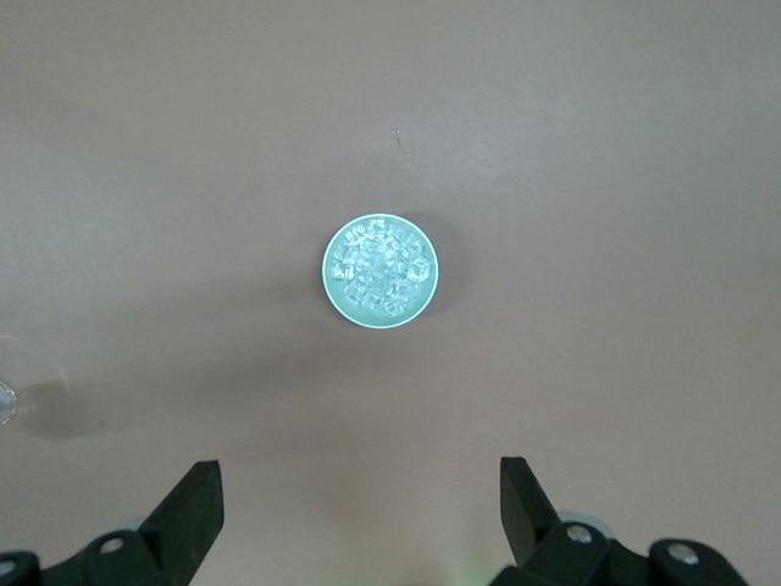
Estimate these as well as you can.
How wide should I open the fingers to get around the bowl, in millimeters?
135 mm

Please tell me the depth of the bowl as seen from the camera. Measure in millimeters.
563 mm

